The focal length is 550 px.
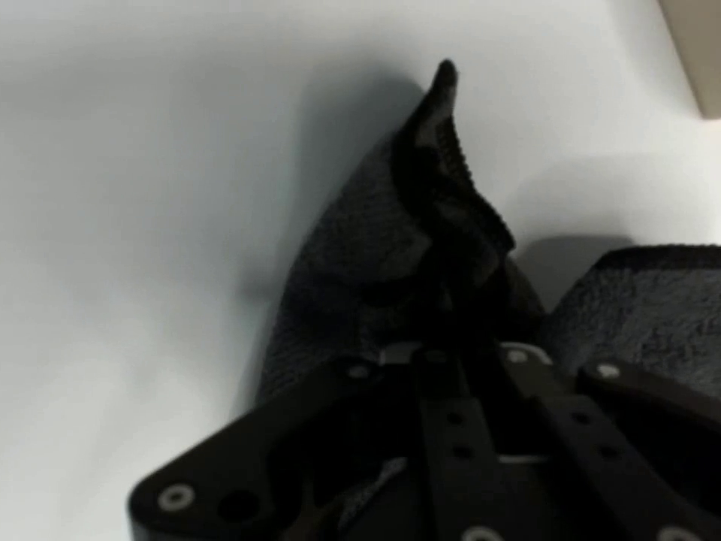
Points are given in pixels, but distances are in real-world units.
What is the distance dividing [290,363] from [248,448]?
0.210ft

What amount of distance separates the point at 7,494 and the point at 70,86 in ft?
0.404

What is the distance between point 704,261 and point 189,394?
149mm

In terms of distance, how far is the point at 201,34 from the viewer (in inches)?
6.28

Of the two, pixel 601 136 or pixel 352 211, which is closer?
pixel 352 211

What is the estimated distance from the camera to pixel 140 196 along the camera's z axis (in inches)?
6.33

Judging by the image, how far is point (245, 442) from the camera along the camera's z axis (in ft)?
0.317

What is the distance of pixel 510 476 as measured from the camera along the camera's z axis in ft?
0.301

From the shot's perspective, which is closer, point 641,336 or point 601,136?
point 641,336

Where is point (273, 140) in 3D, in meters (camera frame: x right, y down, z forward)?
(-0.027, -0.039, 0.166)

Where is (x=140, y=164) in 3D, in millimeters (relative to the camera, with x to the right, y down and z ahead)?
(-65, -31, 160)

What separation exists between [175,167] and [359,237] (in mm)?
59

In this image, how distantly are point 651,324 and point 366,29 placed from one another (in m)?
0.117

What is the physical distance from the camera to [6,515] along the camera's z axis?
0.536 ft

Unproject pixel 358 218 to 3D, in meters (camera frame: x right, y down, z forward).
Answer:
(-0.001, -0.014, 0.152)

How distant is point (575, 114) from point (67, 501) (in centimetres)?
20.0

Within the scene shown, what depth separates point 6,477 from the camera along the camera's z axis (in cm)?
16.2

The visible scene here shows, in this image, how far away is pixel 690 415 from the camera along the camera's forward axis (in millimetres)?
107

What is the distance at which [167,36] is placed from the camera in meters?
0.158

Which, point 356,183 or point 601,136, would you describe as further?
point 601,136

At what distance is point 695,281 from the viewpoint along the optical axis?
0.147 meters
